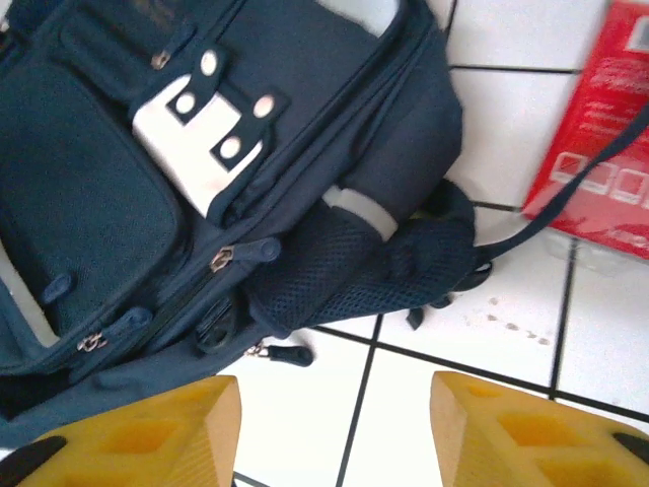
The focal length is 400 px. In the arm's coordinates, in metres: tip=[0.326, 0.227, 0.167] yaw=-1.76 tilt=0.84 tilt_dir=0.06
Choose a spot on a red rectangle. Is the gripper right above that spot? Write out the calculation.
Red rectangle: pixel (603, 142)
Spot straight below the gripper: (401, 391)
Gap right in the image ≈ 0.131 m
Gap up in the image ≈ 0.137 m
Image right, in the arm's axes = (cos(yaw), sin(yaw)) = (cos(-1.76), sin(-1.76)) = (-0.188, -0.982)
Image up, in the arm's axes = (-sin(yaw), cos(yaw)) = (0.982, -0.188)
Move = gap right × image right + gap up × image up = 0.131 × (-0.188, -0.982) + 0.137 × (0.982, -0.188) = (0.110, -0.154) m
Goal = tip + move = (0.326, 0.227) + (0.110, -0.154) = (0.436, 0.073) m
Length of the move = √(0.110² + (-0.154)²) = 0.189 m
Lined up (within 0.02 m)? 0.189 ≥ 0.02, so no
